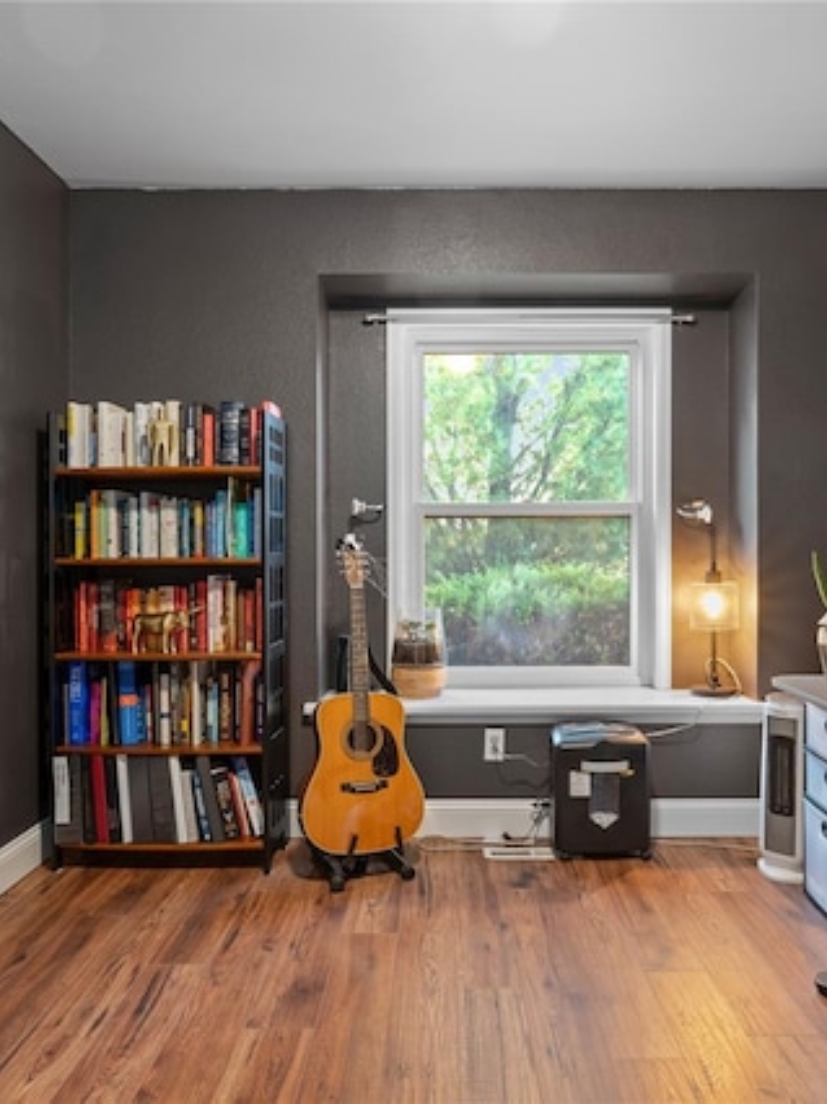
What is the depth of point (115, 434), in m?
3.000
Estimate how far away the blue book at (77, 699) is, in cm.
300.6
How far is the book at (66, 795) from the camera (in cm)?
301.2
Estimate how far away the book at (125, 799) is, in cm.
302.5
